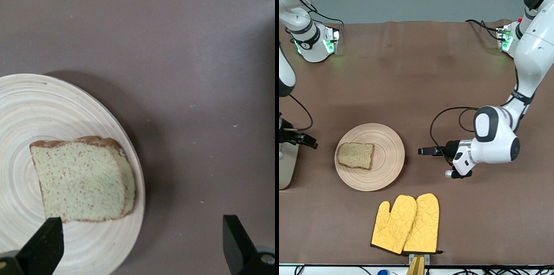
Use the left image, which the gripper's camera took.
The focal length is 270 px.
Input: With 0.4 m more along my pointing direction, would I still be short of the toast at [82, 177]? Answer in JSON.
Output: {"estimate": false}
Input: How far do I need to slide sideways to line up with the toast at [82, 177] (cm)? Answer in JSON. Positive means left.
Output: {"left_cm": 8.9}
